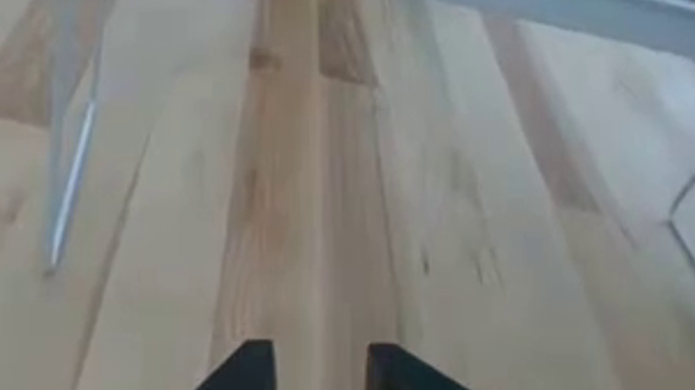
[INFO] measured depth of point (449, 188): 37.5 cm.
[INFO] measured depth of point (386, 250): 32.6 cm.
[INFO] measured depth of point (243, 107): 36.9 cm.
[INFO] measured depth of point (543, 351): 31.3 cm.
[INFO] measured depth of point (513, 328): 31.7 cm.
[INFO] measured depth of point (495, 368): 29.7 cm.
